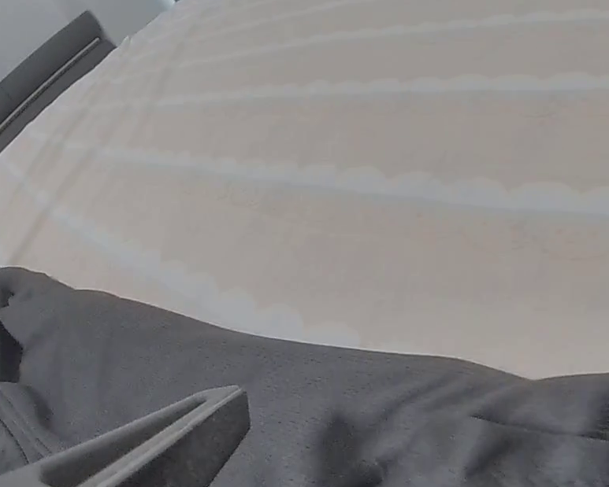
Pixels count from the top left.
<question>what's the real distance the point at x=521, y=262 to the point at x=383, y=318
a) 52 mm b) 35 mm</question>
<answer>a</answer>
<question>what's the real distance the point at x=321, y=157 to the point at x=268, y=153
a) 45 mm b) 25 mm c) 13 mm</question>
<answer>a</answer>
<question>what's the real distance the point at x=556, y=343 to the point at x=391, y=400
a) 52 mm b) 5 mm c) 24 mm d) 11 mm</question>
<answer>a</answer>
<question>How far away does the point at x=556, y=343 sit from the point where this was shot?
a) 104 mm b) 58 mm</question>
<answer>a</answer>
